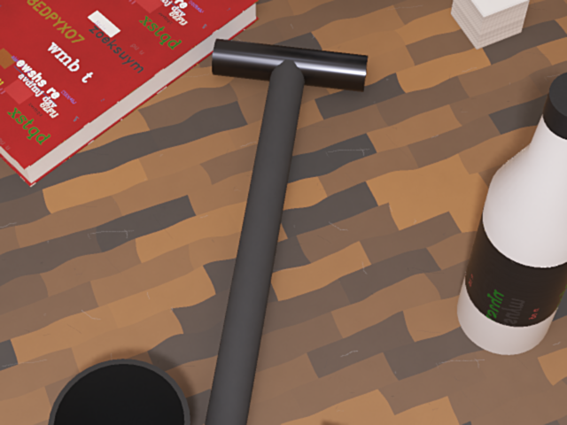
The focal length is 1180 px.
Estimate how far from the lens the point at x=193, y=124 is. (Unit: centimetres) 83.8cm.
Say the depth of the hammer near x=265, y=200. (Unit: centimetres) 77.5cm.
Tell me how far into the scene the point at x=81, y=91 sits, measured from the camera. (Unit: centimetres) 82.6cm.
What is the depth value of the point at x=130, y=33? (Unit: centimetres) 85.4cm.
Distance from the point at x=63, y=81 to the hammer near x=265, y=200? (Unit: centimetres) 17.6cm.
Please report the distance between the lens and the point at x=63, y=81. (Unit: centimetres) 83.1cm.
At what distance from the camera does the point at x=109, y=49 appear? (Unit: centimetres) 84.6cm.
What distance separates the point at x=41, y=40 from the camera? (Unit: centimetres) 85.1cm.
